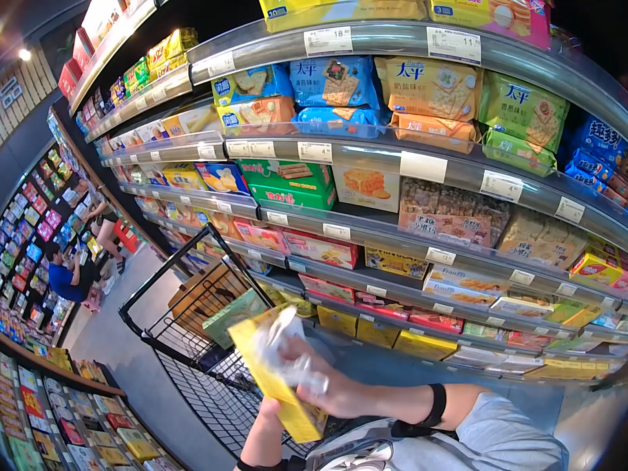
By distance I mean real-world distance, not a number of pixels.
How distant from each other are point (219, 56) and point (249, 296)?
2.451 ft

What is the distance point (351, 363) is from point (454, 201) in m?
1.446

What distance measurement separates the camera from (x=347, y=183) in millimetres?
544

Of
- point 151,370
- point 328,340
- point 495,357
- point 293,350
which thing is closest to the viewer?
point 293,350

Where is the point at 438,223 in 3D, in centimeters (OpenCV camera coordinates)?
(25.7, -2.6, 45.1)

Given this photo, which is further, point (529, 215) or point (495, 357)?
point (495, 357)

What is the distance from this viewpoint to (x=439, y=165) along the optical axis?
0.323 metres

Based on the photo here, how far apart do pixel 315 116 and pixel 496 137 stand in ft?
0.968

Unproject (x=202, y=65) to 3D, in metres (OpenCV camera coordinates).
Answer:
(-0.201, -0.316, 0.330)

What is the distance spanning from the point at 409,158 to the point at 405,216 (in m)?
0.174

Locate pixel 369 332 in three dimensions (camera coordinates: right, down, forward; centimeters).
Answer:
(30.7, 52.6, 121.2)

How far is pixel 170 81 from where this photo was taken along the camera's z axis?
390 millimetres

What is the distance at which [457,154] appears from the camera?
307 millimetres

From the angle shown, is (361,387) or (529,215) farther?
(529,215)

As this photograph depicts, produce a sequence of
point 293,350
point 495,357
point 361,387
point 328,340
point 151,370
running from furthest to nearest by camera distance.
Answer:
point 151,370, point 328,340, point 495,357, point 293,350, point 361,387

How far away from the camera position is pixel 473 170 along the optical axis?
0.304 metres

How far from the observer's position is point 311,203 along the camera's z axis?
1.900 feet

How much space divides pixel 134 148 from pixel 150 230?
114.8 centimetres

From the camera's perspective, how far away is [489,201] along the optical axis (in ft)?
1.218

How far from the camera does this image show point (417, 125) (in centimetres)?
30.9

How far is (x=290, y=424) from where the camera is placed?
0.829 ft

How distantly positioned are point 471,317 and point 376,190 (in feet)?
1.898

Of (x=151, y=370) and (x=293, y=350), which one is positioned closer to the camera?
(x=293, y=350)
